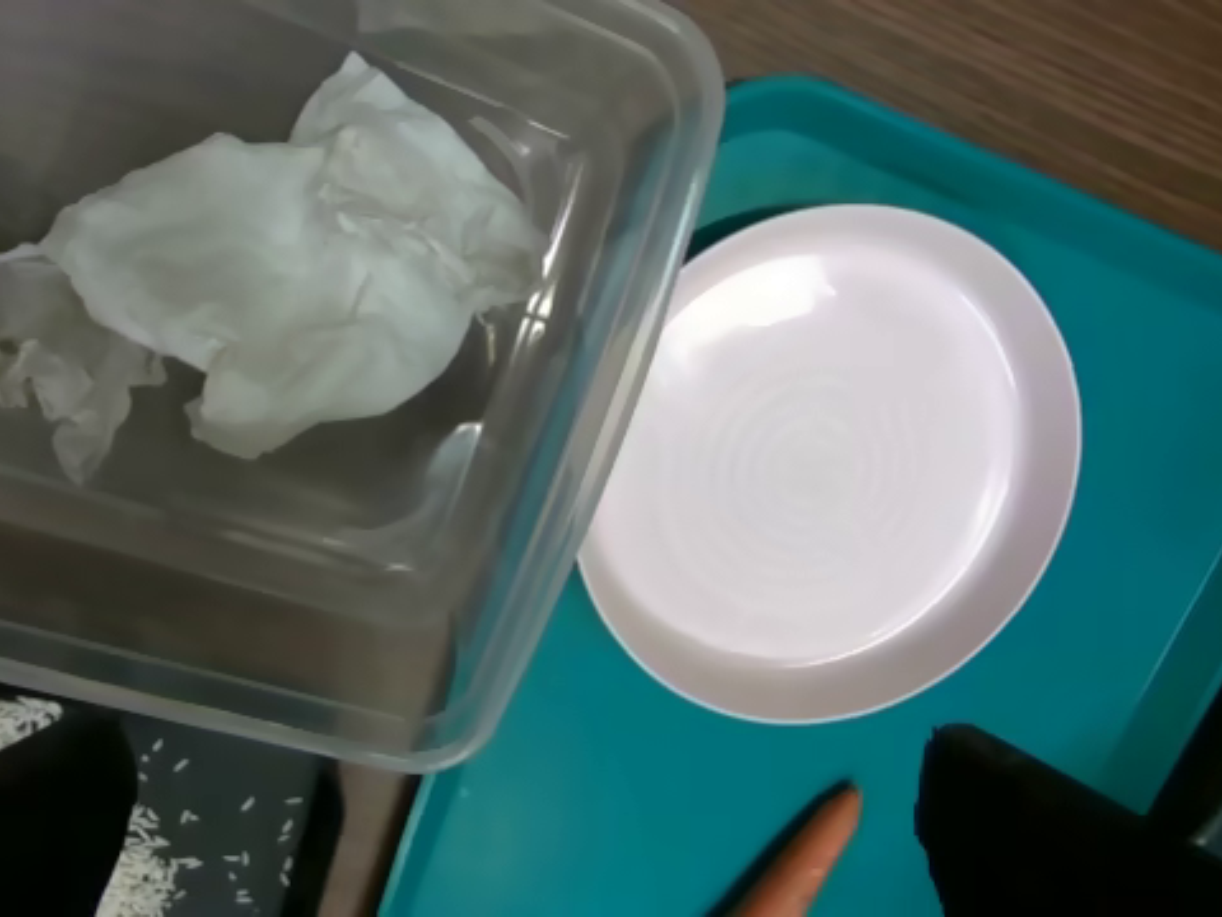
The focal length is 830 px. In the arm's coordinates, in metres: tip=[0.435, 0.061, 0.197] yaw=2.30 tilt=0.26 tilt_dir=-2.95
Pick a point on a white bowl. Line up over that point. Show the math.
White bowl: pixel (836, 505)
Where the gripper would land: (450, 429)
Offset right in the picture ~ 0.143 m
Offset up in the picture ~ -0.030 m
Picture right, in the arm's axes = (cos(yaw), sin(yaw)) = (cos(2.30), sin(2.30)) = (-0.666, 0.746)
Picture up, in the arm's axes = (-sin(yaw), cos(yaw)) = (-0.746, -0.666)
Move = offset right * picture right + offset up * picture up = 0.143 * (-0.666, 0.746) + (-0.030) * (-0.746, -0.666) = (-0.073, 0.127) m
Target = tip + move = (0.435, 0.061) + (-0.073, 0.127) = (0.362, 0.188) m
Distance to move = sqrt((-0.073)**2 + 0.127**2) = 0.146 m
Lined up before moving (within 0.02 m)? 0.146 >= 0.02, so no
